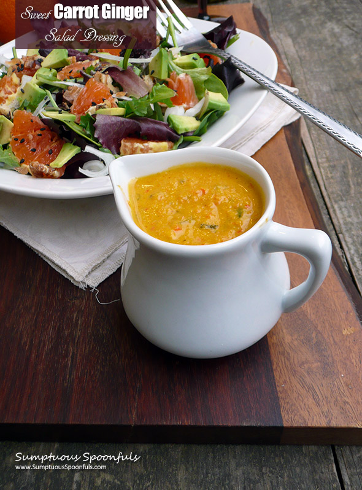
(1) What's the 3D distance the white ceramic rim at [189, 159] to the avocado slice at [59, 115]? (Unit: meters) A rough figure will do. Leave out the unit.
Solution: 0.16
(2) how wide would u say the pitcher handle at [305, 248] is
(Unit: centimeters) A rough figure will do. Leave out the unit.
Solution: 3
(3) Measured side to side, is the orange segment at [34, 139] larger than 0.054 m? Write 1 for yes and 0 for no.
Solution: 0
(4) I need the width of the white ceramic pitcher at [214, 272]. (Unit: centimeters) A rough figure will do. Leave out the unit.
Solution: 10
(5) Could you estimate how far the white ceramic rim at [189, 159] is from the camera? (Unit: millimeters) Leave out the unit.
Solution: 361
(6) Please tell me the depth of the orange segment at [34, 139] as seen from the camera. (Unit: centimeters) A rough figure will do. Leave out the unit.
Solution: 48
